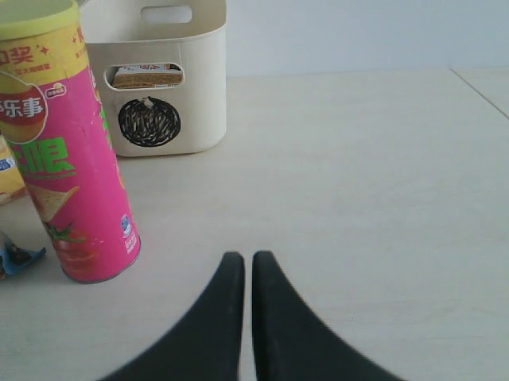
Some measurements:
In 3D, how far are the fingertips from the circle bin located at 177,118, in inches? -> About 13.4 in straight-line.
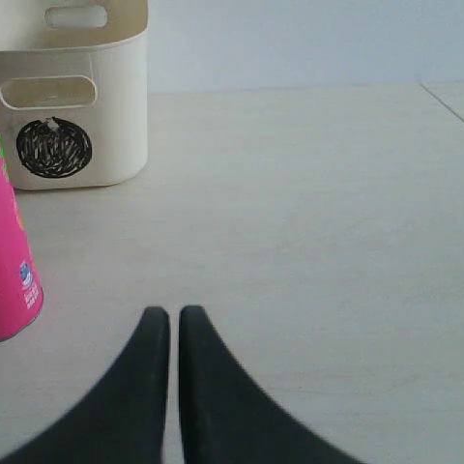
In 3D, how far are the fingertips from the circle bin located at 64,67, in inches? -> About 12.5 in straight-line.
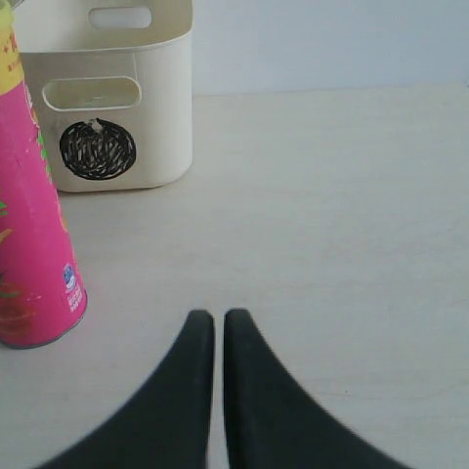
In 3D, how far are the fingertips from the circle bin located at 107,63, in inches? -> About 12.4 in straight-line.
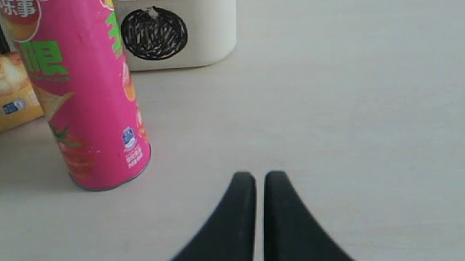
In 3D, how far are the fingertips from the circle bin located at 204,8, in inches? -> About 13.1 in straight-line.
